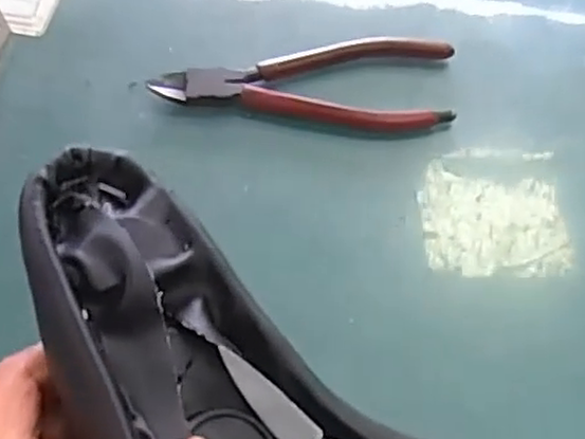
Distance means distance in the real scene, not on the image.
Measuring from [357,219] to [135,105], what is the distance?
128 millimetres

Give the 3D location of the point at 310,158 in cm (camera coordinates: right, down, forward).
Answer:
(0.9, -3.0, 35.9)

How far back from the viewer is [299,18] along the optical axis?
16.11 inches

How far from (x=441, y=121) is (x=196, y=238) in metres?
0.19

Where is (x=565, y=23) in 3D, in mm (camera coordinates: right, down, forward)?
(156, -112, 420)

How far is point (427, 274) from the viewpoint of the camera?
0.34 meters

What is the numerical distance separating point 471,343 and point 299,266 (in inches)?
3.24

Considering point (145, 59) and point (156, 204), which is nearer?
point (156, 204)

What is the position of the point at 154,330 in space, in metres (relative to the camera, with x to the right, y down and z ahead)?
(-0.039, 0.031, 0.206)

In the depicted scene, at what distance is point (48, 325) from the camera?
0.20 m

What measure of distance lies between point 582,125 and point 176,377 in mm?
273

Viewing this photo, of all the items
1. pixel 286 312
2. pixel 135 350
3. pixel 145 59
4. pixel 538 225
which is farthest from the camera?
pixel 145 59

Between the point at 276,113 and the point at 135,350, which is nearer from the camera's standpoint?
the point at 135,350

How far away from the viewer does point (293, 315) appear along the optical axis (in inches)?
12.46

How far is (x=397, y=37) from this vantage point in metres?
0.40

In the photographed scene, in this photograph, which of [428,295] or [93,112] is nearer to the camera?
[428,295]

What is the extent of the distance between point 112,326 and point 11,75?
0.762 ft

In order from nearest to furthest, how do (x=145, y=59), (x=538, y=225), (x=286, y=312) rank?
1. (x=286, y=312)
2. (x=538, y=225)
3. (x=145, y=59)

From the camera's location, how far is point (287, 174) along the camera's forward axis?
35.2 cm

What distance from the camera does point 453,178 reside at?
1.188 feet

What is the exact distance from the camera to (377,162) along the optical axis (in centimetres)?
36.4

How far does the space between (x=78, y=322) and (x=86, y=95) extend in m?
0.21

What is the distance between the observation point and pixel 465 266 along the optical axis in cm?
34.1
